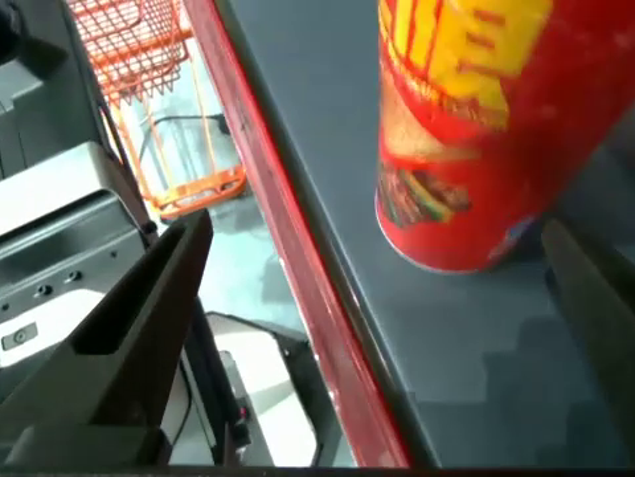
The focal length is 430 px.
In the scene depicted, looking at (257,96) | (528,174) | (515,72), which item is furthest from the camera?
(257,96)

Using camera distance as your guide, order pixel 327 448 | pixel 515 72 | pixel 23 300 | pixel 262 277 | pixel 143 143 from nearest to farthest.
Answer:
pixel 515 72 < pixel 23 300 < pixel 327 448 < pixel 262 277 < pixel 143 143

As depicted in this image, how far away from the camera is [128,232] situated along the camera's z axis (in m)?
0.368

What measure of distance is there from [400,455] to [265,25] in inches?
9.33

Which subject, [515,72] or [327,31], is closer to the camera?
[515,72]

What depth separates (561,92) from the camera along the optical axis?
0.262 ft

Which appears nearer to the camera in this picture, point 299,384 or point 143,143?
point 299,384

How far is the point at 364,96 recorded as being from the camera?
0.756 ft

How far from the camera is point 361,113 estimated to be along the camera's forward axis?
227 mm

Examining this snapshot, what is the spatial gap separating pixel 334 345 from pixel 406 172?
0.095m

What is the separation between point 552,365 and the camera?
177mm

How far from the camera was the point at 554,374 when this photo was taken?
0.576 feet

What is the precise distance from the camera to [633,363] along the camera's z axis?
0.079m

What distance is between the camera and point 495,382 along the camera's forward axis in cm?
17.7

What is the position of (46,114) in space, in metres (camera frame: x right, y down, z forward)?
(-0.234, -0.108, 0.389)

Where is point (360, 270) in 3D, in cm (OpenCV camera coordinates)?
(1.9, 1.5, 19.8)

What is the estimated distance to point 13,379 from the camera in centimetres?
31.8

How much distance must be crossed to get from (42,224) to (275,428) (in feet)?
2.179

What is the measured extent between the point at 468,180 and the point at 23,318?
35.4 cm

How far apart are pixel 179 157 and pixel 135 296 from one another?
154.9 cm

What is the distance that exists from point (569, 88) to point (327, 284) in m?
0.132

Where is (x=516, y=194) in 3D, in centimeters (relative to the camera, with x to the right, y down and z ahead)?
(5.6, -1.3, 11.8)

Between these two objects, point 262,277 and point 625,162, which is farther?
point 262,277
